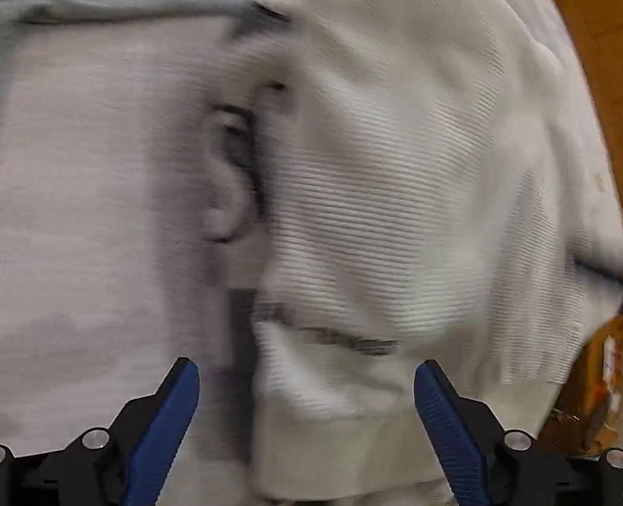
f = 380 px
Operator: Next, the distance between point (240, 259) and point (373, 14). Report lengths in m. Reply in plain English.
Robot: The Euclidean distance from point (240, 259) to point (373, 14) measures 0.132 meters.
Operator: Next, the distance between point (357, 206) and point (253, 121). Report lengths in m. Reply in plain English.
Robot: The Euclidean distance from point (357, 206) to point (253, 121) measures 0.073 meters.
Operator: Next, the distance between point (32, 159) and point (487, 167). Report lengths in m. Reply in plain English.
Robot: The Euclidean distance from point (32, 159) to point (487, 167) measures 0.264 meters.
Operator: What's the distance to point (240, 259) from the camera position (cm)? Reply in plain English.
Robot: Point (240, 259) is at a depth of 18.7 centimeters.
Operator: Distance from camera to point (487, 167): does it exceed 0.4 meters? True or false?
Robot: false
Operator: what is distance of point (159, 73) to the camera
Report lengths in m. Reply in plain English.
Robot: Point (159, 73) sits 0.228 meters from the camera.
